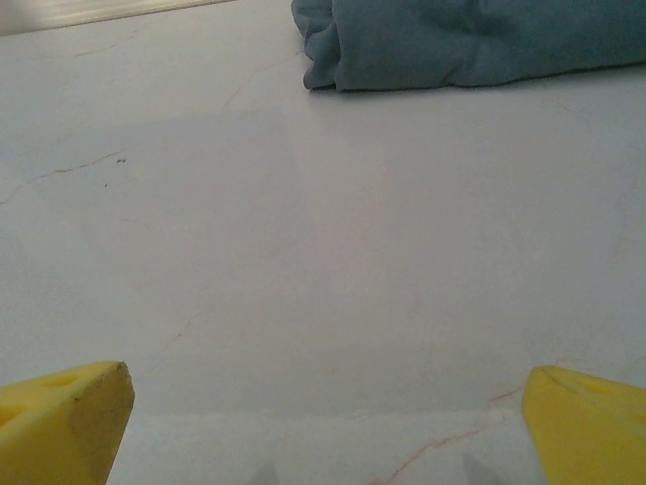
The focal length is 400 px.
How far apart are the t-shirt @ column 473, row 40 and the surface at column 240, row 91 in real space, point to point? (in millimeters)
roughly 156 millimeters
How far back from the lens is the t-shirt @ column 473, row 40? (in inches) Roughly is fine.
roughly 9 inches
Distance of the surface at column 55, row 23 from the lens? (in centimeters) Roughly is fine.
roughly 41 centimeters
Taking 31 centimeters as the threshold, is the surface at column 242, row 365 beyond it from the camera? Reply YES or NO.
NO
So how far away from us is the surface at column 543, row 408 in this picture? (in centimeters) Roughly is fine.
roughly 9 centimeters
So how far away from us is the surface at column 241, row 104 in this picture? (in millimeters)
roughly 272 millimeters
